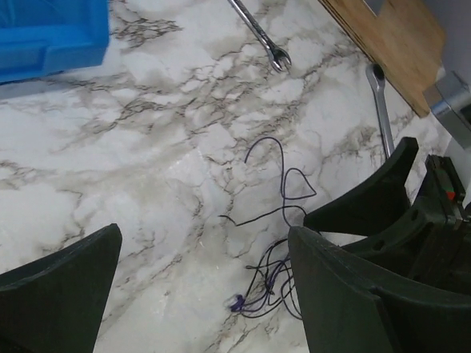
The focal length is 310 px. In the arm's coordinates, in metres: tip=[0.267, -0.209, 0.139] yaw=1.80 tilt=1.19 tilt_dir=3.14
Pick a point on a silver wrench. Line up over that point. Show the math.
Silver wrench: pixel (280, 60)
Going straight down, the gripper lands at: (136, 252)
Error right in the picture ≈ 0.152 m
Error up in the picture ≈ 0.229 m
Picture right, in the arm's axes = (cos(yaw), sin(yaw)) = (cos(1.80), sin(1.80)) = (-0.227, 0.974)
Picture up, in the arm's axes = (-sin(yaw), cos(yaw)) = (-0.974, -0.227)
Move = error right * picture right + error up * picture up = 0.152 * (-0.227, 0.974) + 0.229 * (-0.974, -0.227) = (-0.258, 0.096) m
Goal = tip + move = (0.267, -0.209) + (-0.258, 0.096) = (0.009, -0.113) m
Length of the move = sqrt((-0.258)^2 + 0.096^2) = 0.275 m
Lined up already (within 0.02 m)? 0.275 >= 0.02, so no
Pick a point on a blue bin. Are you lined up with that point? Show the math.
Blue bin: pixel (13, 39)
Going straight down, the gripper lands at: (136, 252)
Error right in the picture ≈ -0.098 m
Error up in the picture ≈ 0.114 m
Picture right, in the arm's axes = (cos(yaw), sin(yaw)) = (cos(1.80), sin(1.80)) = (-0.227, 0.974)
Picture up, in the arm's axes = (-sin(yaw), cos(yaw)) = (-0.974, -0.227)
Move = error right * picture right + error up * picture up = -0.098 * (-0.227, 0.974) + 0.114 * (-0.974, -0.227) = (-0.089, -0.121) m
Goal = tip + move = (0.267, -0.209) + (-0.089, -0.121) = (0.178, -0.330) m
Length of the move = sqrt((-0.089)^2 + (-0.121)^2) = 0.150 m
Lined up (within 0.02 m)? 0.150 >= 0.02, so no
